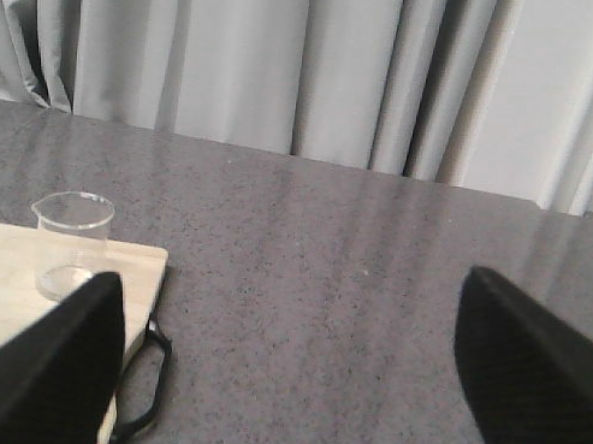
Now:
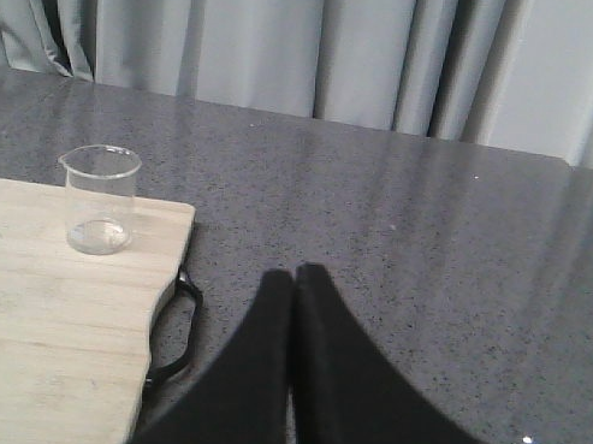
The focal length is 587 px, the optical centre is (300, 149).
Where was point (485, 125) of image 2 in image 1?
[459, 166]
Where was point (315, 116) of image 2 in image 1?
[293, 152]
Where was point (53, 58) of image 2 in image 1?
[31, 88]
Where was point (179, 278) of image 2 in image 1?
[149, 327]
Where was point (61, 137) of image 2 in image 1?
[36, 173]
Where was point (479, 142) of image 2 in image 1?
[453, 183]
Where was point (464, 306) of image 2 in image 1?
[433, 357]
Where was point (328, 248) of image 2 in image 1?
[301, 294]
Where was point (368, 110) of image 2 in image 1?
[346, 146]
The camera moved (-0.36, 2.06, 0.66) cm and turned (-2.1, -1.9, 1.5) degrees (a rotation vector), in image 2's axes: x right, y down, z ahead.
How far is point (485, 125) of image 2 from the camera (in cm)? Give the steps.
Match in image 1: (459, 166)
Lens distortion: small
Corrected for the turn = (459, 166) rotated by (2.1, 1.9, -1.5) degrees = (480, 140)
Parallax in y = 140 − 125 = 15 px
Pixels from centre = 140 − 149 = -9 px
Depth = (focal length × move down − pixels from centre × move ahead) / parallax = (587 × 2.06 − (-9) × 0.66) / 15 = (1209.22 − (-5.94)) / 15 = 1215.16 / 15 = 81.0 cm
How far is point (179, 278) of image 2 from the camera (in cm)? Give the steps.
Match in image 1: (149, 327)
Lens distortion: small
Corrected for the turn = (149, 327) rotated by (2.1, 1.9, -1.5) degrees = (175, 306)
Parallax in y = 306 − 278 = 28 px
Pixels from centre = 306 − 149 = 157 px
Depth = (focal length × move down − pixels from centre × move ahead) / parallax = (587 × 2.06 − 157 × 0.66) / 28 = (1209.22 − 103.62) / 28 = 1105.6 / 28 = 39.5 cm
